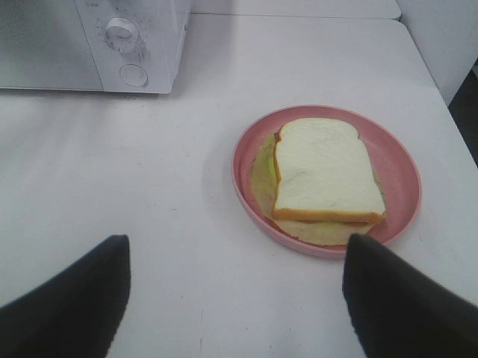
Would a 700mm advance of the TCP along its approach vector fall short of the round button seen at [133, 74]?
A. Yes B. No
B. No
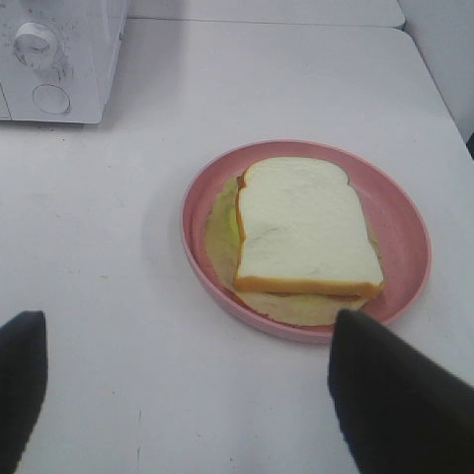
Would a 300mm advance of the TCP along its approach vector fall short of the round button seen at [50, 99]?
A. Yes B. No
A. Yes
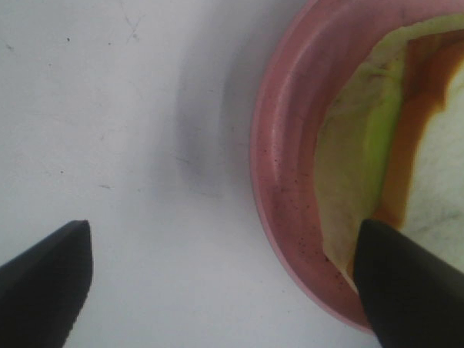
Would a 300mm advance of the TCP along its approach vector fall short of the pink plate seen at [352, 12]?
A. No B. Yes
A. No
